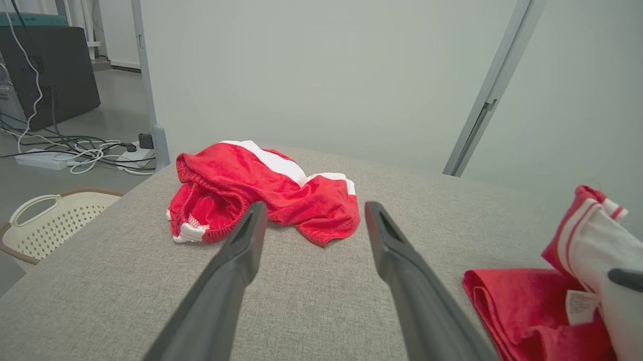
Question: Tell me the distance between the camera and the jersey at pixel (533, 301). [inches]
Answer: 8.3 in

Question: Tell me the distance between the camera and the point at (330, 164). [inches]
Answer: 17.7 in

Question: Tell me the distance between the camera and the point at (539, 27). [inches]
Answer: 23.5 in

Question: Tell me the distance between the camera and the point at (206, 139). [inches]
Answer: 33.0 in

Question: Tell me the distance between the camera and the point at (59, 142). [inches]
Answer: 44.0 in

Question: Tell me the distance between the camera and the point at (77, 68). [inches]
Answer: 49.9 in

